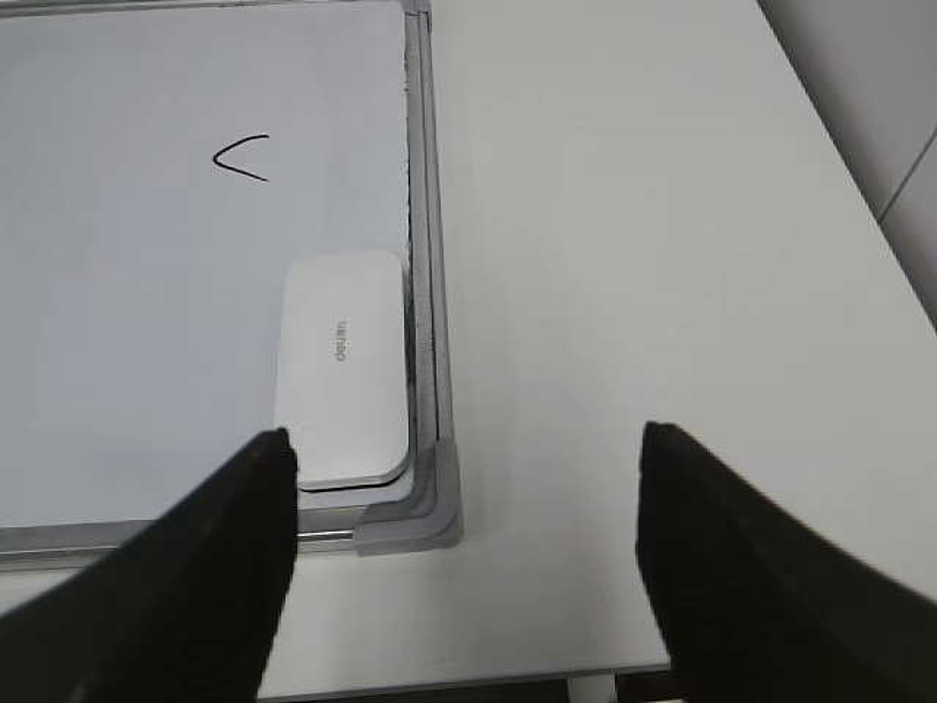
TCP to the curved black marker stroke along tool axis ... 37.8 centimetres
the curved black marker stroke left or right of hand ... left
